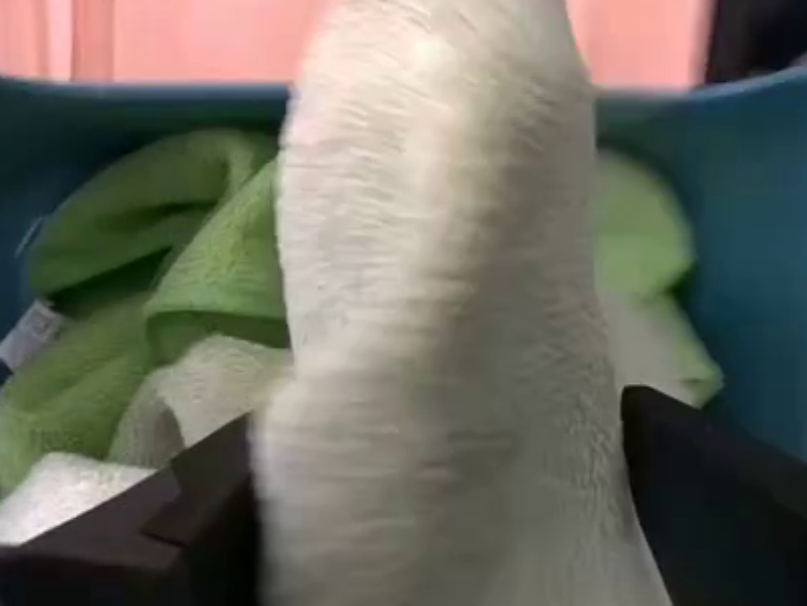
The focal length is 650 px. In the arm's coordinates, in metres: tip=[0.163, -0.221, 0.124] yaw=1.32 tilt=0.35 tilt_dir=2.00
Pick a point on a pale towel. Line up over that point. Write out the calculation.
Pale towel: pixel (445, 300)
Where the gripper would land: (479, 419)
Gap right in the image ≈ -0.014 m
Gap up in the image ≈ 0.024 m
Image right, in the arm's axes = (cos(yaw), sin(yaw)) = (cos(1.32), sin(1.32)) = (0.248, 0.969)
Image up, in the arm's axes = (-sin(yaw), cos(yaw)) = (-0.969, 0.248)
Move = gap right × image right + gap up × image up = -0.014 × (0.248, 0.969) + 0.024 × (-0.969, 0.248) = (-0.027, -0.008) m
Target = tip + move = (0.163, -0.221) + (-0.027, -0.008) = (0.136, -0.229) m
Length of the move = √((-0.027)² + (-0.008)²) = 0.028 m
Lined up to begin with (within 0.02 m)? 0.028 ≥ 0.02, so no
